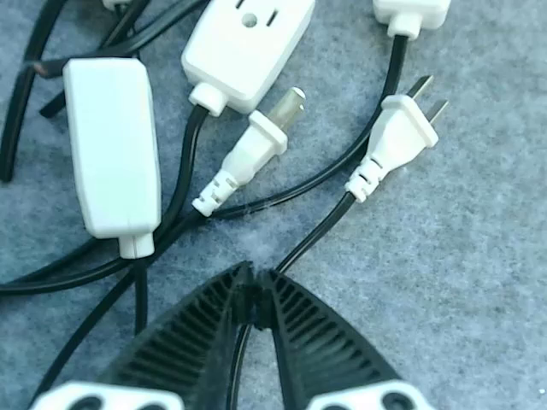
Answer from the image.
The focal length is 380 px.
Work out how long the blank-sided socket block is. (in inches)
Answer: 2.2 inches
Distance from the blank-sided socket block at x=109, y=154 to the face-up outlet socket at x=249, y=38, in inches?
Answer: 2.3 inches
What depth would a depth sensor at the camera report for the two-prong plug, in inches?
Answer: 5.3 inches
